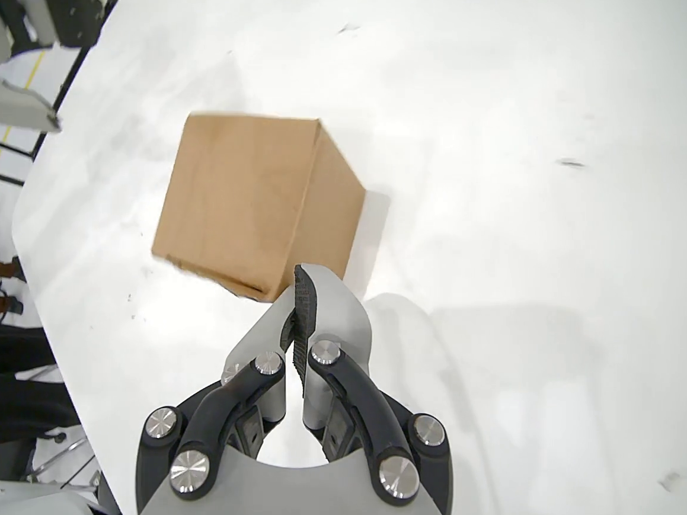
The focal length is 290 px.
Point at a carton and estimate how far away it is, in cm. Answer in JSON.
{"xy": [255, 206], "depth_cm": 13.0}
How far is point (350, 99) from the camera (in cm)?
19.4
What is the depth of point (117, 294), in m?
0.295
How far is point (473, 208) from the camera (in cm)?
15.4
